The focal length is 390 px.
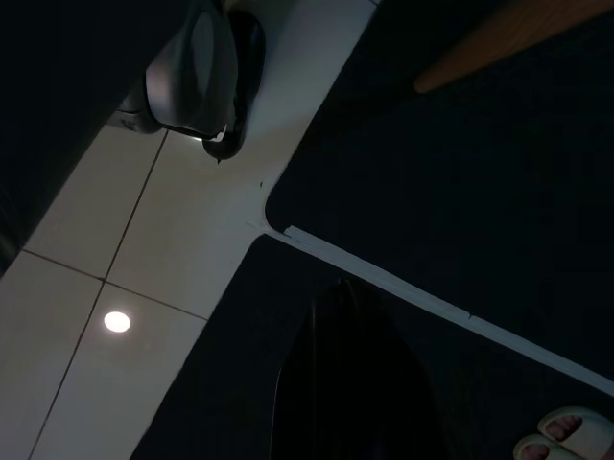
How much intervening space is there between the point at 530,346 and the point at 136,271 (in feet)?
2.538

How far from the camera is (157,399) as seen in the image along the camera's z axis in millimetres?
774

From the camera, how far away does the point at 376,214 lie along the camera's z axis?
646 mm

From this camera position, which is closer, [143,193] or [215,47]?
[215,47]

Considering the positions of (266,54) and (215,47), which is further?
(266,54)

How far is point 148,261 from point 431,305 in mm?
527

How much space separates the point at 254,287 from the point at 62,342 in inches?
15.25

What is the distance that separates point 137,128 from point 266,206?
0.377 m

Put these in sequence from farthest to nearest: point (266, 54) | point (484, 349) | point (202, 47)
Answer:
1. point (484, 349)
2. point (266, 54)
3. point (202, 47)

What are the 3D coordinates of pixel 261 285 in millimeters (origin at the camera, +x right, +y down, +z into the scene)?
(-81, 109, 687)

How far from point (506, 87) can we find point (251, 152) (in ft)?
1.304

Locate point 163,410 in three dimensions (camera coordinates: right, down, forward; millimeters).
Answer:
(-290, 379, 779)

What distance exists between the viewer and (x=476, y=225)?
2.185 ft

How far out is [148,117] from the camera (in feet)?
0.853

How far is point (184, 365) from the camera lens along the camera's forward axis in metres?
0.748

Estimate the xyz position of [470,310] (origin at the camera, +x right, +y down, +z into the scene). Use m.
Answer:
(0.308, 0.166, 0.730)

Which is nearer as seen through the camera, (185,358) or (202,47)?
(202,47)

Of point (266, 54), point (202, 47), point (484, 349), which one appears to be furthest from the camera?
point (484, 349)

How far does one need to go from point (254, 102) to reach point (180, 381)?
1.812ft

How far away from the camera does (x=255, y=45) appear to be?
0.542m

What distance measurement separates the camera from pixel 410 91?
58.4 cm

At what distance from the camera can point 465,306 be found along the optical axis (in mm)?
724

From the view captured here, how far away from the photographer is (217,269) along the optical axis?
67.6 cm
